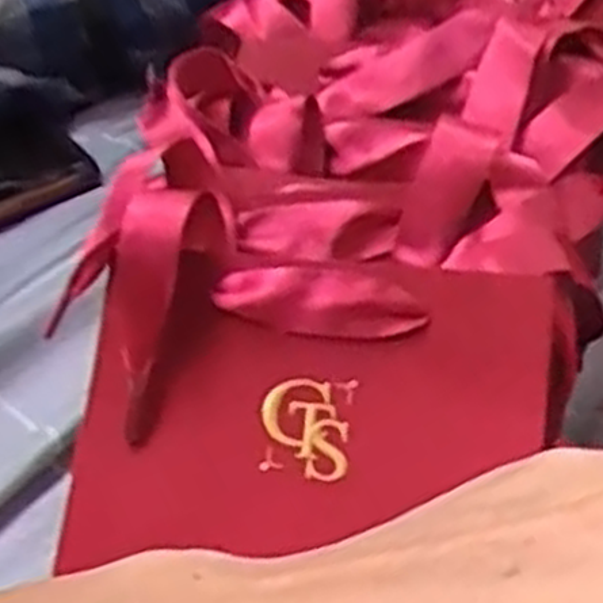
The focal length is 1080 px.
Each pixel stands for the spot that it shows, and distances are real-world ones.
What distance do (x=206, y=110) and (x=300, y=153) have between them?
0.174 feet

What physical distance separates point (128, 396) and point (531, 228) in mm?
140

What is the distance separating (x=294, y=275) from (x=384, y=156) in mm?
88

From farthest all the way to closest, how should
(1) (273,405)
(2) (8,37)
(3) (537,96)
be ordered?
(2) (8,37) > (3) (537,96) > (1) (273,405)

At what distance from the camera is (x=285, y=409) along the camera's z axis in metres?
0.328

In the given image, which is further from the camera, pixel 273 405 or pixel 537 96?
pixel 537 96

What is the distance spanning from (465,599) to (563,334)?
213 millimetres

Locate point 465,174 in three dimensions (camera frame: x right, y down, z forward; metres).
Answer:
(0.053, -0.041, 0.351)

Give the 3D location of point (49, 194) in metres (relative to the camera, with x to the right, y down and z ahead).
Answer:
(-0.116, -0.049, 0.500)

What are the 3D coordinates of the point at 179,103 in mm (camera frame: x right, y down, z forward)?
(-46, -74, 410)

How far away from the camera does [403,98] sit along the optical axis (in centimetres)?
41.7

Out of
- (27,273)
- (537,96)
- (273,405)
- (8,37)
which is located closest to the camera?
(273,405)

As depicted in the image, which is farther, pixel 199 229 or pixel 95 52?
pixel 95 52

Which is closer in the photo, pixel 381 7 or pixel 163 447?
pixel 163 447

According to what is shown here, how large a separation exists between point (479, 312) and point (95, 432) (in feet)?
0.419

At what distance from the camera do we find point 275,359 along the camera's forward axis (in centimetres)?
33.2

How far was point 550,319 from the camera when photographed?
0.326m

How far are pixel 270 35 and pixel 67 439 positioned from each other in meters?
0.188

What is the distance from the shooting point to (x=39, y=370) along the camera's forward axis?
1.344 feet

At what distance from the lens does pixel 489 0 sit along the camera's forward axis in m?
0.407

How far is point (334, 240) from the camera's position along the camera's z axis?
0.358 metres

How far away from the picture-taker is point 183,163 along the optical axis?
37.5 cm

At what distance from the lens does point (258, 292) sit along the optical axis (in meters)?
0.336
